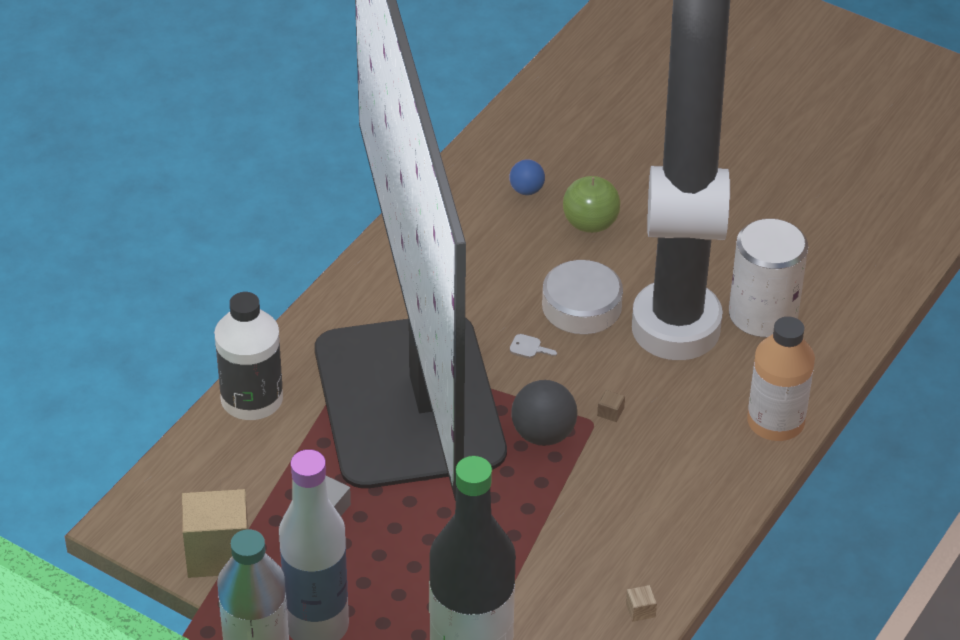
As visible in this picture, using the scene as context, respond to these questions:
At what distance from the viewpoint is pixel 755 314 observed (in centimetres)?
263.1

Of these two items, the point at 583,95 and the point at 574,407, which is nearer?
the point at 574,407

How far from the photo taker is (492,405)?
8.436 ft

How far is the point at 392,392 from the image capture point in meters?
2.582

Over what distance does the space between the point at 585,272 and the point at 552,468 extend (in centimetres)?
25.2

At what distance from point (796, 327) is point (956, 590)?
342mm

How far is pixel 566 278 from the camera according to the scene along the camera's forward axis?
2.667 m

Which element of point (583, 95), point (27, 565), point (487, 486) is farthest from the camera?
point (583, 95)

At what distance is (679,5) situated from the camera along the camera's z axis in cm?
242.0

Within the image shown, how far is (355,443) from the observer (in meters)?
2.533

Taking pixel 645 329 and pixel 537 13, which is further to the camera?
pixel 537 13

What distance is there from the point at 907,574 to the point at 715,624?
291mm

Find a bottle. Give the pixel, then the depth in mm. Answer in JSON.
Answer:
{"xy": [472, 565], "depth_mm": 2173}

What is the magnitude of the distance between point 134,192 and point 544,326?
1.557 metres

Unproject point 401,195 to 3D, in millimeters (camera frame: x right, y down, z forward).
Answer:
(-74, -118, 2379)

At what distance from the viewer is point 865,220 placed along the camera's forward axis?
2.786m

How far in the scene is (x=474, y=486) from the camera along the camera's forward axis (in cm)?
211.9

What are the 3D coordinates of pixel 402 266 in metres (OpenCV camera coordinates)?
(-0.076, -0.052, 2.447)
